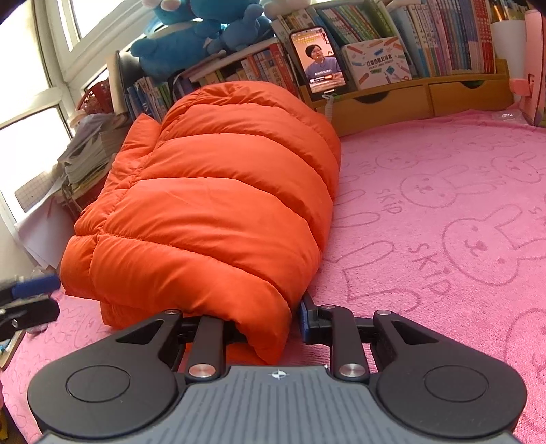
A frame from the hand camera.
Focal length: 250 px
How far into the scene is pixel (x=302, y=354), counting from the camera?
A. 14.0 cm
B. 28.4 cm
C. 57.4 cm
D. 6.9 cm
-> A.
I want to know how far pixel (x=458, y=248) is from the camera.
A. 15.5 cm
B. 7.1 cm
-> A.
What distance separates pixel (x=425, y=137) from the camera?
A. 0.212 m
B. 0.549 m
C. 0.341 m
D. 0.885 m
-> C.
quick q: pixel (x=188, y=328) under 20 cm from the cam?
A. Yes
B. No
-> A.
